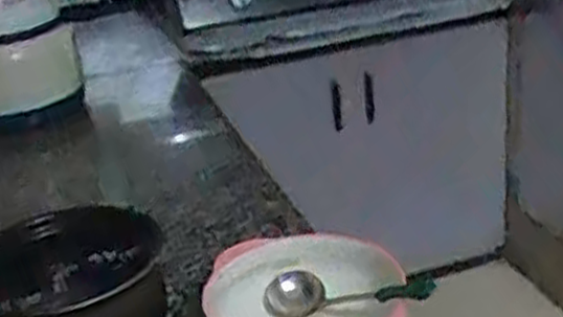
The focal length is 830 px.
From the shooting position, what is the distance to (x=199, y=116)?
1.897m

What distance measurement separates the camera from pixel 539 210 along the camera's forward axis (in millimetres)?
1921

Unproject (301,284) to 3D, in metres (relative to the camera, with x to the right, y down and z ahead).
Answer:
(0.022, 0.137, 0.904)

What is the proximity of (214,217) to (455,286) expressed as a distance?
138.2 cm

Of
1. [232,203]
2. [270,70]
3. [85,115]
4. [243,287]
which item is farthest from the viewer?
[270,70]

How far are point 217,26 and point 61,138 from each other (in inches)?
18.35

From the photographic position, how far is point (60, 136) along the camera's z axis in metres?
1.758

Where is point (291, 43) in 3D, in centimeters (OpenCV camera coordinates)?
(2.5, -28.9, 209.9)

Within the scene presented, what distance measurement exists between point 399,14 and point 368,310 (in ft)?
4.214

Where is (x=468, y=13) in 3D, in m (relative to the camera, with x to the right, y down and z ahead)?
(0.474, -0.369, 2.104)

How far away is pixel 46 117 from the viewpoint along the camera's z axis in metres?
1.621

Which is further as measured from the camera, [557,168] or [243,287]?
[557,168]

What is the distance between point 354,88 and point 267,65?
220 millimetres

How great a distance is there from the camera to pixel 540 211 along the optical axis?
191.6 cm

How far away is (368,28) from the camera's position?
196.2cm

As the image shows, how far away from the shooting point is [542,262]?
1868 mm

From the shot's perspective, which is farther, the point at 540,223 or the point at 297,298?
the point at 540,223

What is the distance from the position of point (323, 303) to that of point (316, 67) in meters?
1.353

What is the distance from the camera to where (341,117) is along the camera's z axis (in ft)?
6.943

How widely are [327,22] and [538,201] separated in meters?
0.747

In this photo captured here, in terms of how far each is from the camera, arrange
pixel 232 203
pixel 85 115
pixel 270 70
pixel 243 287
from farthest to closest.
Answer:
pixel 270 70 > pixel 85 115 > pixel 232 203 > pixel 243 287

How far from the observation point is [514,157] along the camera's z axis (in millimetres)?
1982
